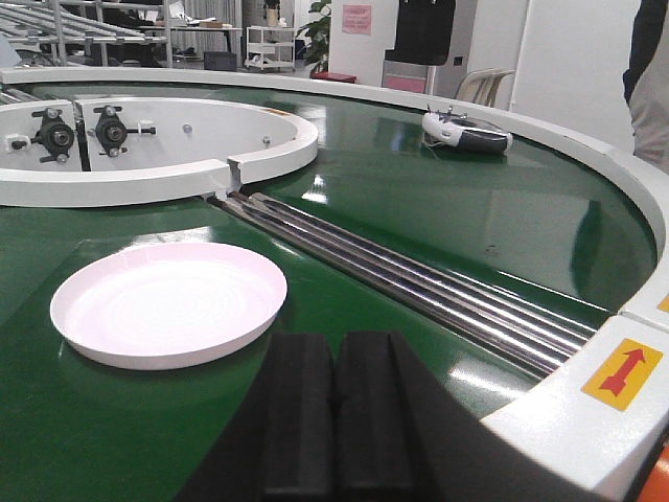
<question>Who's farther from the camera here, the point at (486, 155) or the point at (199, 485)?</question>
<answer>the point at (486, 155)</answer>
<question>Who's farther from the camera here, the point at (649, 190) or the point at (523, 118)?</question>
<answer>the point at (523, 118)</answer>
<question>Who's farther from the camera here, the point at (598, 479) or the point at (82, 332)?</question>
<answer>the point at (82, 332)</answer>
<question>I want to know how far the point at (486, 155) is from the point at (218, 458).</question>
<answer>about 97.3 cm</answer>
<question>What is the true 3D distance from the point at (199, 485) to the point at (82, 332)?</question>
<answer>about 36.3 cm</answer>
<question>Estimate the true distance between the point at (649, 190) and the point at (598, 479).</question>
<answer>about 55.1 cm</answer>
